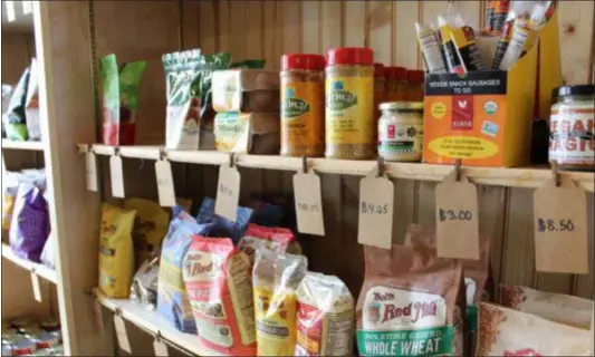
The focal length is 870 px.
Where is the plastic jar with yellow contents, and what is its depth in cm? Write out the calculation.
Location: (349, 104)
Endpoints: (349, 47), (351, 158)
Size in the image = √((351 − 349)² + (158 − 47)²) = 111 px
True size ≈ 15.2 cm
Distance = focal length × true size / size in the image = 870 × 15.2 / 111 = 119.1 cm
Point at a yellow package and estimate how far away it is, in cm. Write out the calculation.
Location: (116, 251)
Endpoints: (115, 297), (116, 208)
Size in the image = √((116 − 115)² + (297 − 208)²) = 89 px
True size ≈ 17.0 cm
Distance = focal length × true size / size in the image = 870 × 17.0 / 89 = 166.2 cm
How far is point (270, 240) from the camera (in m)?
1.416
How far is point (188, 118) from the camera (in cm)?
142.7
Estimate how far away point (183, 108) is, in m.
1.436
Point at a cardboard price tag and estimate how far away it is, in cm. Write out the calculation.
Location: (560, 228)
Endpoints: (560, 177), (563, 271)
Size in the image = √((563 − 560)² + (271 − 177)²) = 94 px
True size ≈ 11.1 cm
Distance = focal length × true size / size in the image = 870 × 11.1 / 94 = 102.7 cm
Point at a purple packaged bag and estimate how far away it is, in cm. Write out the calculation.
Location: (29, 223)
Endpoints: (28, 259), (30, 183)
Size in the image = √((30 − 28)² + (259 − 183)²) = 76 px
True size ≈ 15.8 cm
Distance = focal length × true size / size in the image = 870 × 15.8 / 76 = 180.9 cm
